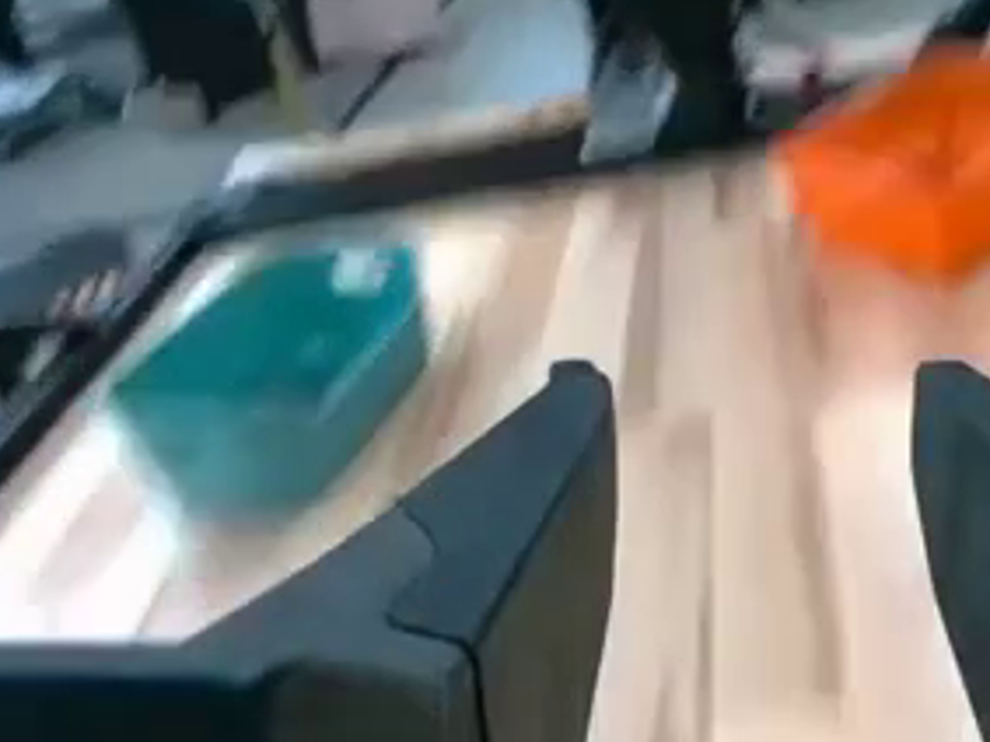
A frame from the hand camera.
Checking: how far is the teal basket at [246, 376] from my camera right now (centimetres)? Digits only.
59
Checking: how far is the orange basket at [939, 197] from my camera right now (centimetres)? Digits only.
52
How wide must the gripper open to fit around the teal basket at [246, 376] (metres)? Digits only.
0.15
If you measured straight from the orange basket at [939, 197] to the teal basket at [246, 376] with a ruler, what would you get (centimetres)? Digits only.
36
